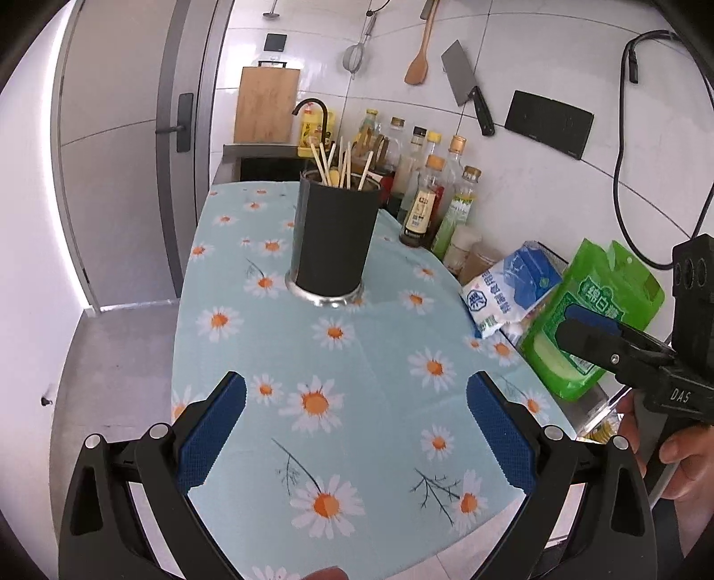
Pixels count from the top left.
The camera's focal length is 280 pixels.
**Question:** Which one is farther, camera-wise: pixel (148, 199) or pixel (484, 193)?
**Answer:** pixel (148, 199)

**Question:** At which pixel can you see the daisy-print tablecloth, and how far away, in inches?
**Answer:** (357, 357), 12.6 inches

**Question:** Check which of the blue-white bag and pixel (471, 504) is farther from the camera.
**Answer:** the blue-white bag

**Question:** Locate the black cylindrical utensil holder and estimate the distance from the camera (inches).
**Answer:** (333, 239), 12.8 inches

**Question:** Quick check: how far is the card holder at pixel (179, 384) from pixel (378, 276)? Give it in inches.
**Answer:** The camera can't see the card holder from here.

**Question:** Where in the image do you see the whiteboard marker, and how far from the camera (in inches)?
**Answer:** I don't see the whiteboard marker anywhere in the frame.

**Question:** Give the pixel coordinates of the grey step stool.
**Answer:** I don't see a grey step stool.

